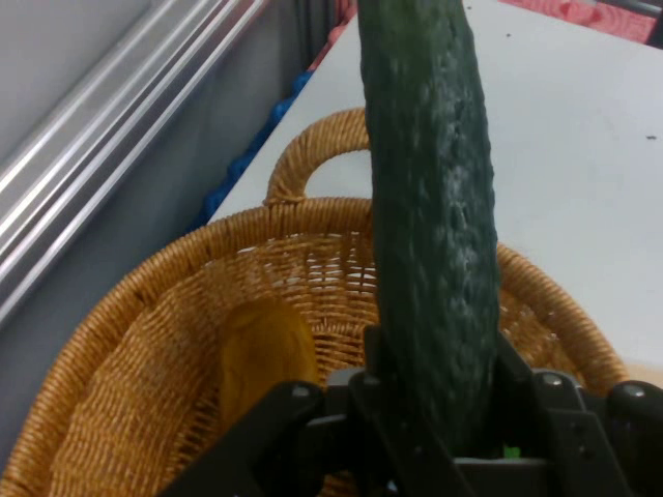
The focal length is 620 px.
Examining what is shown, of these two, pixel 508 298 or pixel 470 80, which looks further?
pixel 508 298

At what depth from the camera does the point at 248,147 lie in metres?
0.865

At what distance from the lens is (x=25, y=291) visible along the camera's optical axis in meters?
0.508

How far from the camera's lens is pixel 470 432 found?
0.143m

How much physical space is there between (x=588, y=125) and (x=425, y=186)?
367 millimetres

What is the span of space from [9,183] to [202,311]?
0.275 m

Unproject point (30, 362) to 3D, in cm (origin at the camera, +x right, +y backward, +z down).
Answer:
(-29.0, -60.8, 11.1)

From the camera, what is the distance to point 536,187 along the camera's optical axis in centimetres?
42.7

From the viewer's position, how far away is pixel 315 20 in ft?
2.780

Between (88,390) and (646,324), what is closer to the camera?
(88,390)

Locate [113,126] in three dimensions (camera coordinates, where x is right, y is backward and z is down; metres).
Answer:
(-0.188, -0.543, -0.104)

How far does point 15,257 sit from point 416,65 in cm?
44.3

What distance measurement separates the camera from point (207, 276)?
32.3cm

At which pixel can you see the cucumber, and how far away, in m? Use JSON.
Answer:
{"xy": [430, 229], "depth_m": 0.135}

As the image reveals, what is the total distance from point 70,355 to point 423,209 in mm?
205

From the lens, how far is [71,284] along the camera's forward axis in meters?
0.615

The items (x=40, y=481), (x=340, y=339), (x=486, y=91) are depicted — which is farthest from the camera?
(x=486, y=91)

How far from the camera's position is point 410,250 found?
13.7 cm
